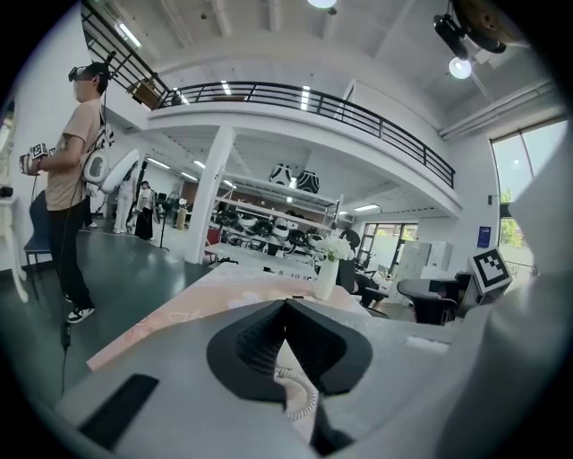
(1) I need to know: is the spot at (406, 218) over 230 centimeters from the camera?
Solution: yes
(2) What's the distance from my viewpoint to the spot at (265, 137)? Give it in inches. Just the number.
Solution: 79
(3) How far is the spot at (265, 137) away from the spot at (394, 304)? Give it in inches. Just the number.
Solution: 182
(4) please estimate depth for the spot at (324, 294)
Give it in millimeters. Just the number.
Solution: 539
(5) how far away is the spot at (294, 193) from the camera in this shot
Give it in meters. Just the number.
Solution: 2.12
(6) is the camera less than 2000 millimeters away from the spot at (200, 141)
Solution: no
